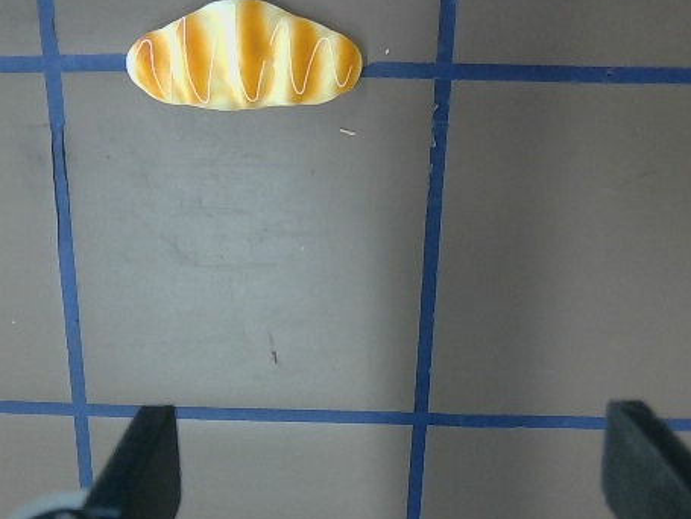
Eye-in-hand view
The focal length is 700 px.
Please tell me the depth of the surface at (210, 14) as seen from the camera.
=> Roughly 15.3in.
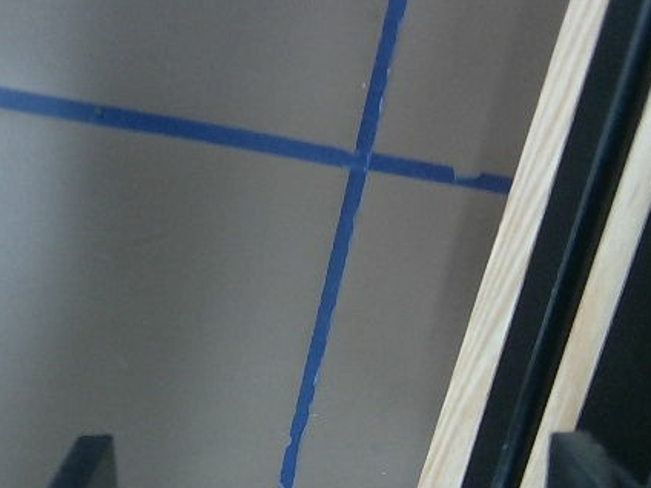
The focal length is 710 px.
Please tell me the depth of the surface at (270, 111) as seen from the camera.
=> Roughly 14.1in.
